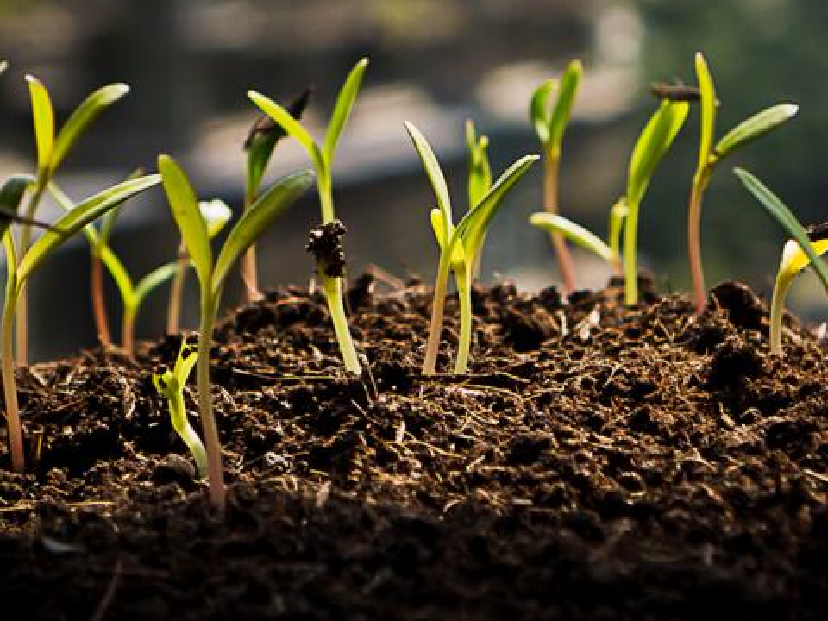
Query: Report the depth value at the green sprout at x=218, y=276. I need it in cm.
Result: 31.3 centimetres
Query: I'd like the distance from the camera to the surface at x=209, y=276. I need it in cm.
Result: 31.3 centimetres
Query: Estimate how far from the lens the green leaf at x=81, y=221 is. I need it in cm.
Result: 33.5 centimetres
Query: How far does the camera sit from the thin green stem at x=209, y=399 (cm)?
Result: 32.2 centimetres
